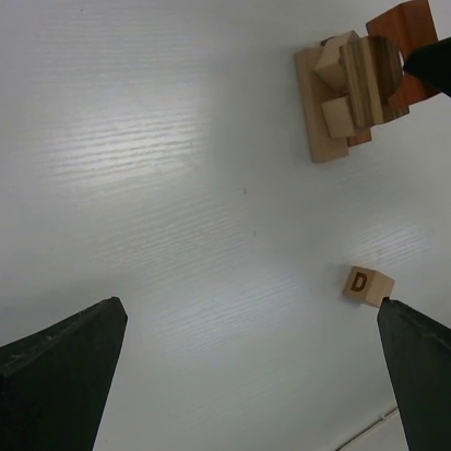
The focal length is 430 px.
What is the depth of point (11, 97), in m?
0.243
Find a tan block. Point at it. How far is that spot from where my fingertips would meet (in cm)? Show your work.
Where the fingertips would meet: pixel (248, 308), depth ≈ 14.9 cm
Tan block: pixel (369, 286), depth ≈ 38.5 cm
Forward = object depth - fingertip depth = 38.5 - 14.9 = 23.6 cm
Right of the fingertips ≈ 9.8 cm
Down from the fingertips ≈ 1.0 cm
Straight-line distance = √(forward² + right² + down²) = √(23.6² + 9.8² + 1.0²) = 25.6 cm
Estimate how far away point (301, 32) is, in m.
0.342
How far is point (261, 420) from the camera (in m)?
0.371
